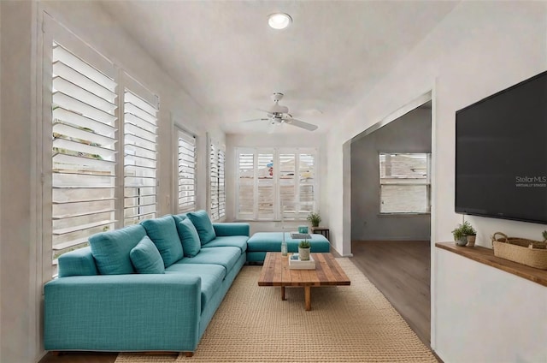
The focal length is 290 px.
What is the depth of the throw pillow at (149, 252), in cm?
227.9
